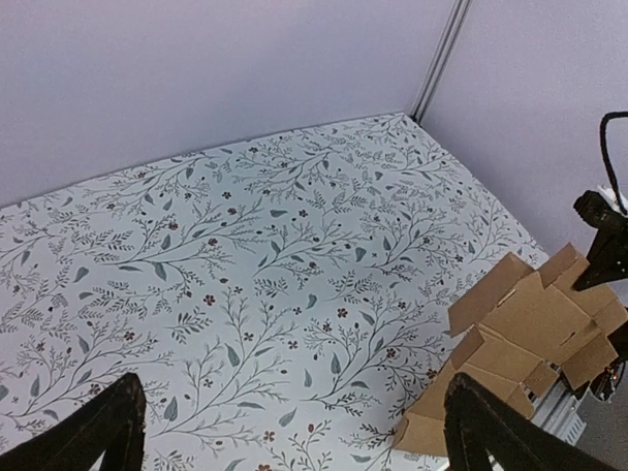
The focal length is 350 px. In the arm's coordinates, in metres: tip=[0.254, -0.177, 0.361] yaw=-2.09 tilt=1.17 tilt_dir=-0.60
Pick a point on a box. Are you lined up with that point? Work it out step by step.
Box: pixel (526, 320)
Where the gripper would land if lowered vertically: (240, 456)
Offset right in the image ≈ 0.283 m
Offset up in the image ≈ 0.107 m
Image right, in the arm's axes = (cos(yaw), sin(yaw)) = (cos(-2.09), sin(-2.09)) = (-0.496, -0.868)
Image up, in the arm's axes = (-sin(yaw), cos(yaw)) = (0.868, -0.496)
Move = offset right × image right + offset up × image up = 0.283 × (-0.496, -0.868) + 0.107 × (0.868, -0.496) = (-0.047, -0.299) m
New position = tip + move = (0.254, -0.177) + (-0.047, -0.299) = (0.207, -0.476) m
Distance to move = √((-0.047)² + (-0.299)²) = 0.303 m
Lined up (within 0.02 m)? 0.303 ≥ 0.02, so no
